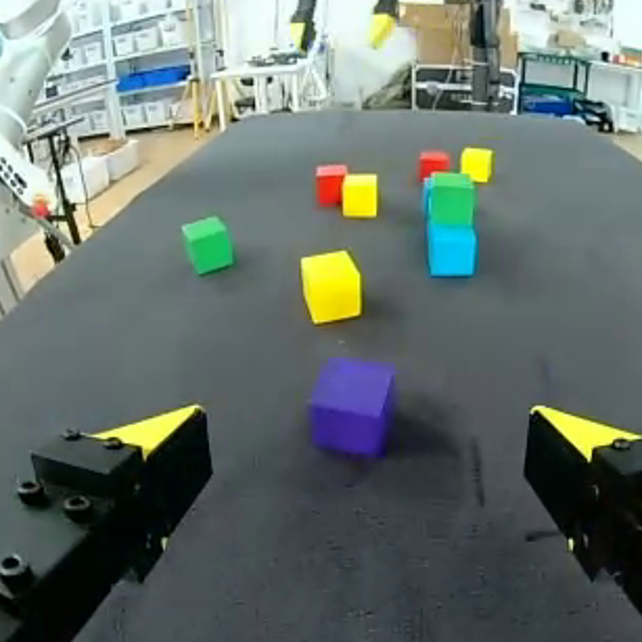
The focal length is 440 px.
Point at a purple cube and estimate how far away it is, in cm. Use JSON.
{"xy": [354, 390], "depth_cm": 17.5}
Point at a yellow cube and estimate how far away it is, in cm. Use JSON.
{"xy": [331, 279], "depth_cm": 25.3}
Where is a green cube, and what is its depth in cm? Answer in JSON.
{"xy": [210, 251], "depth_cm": 30.8}
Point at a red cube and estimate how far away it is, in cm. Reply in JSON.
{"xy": [331, 178], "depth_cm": 41.3}
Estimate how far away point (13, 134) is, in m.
0.510
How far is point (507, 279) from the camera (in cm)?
30.5
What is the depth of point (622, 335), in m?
0.245
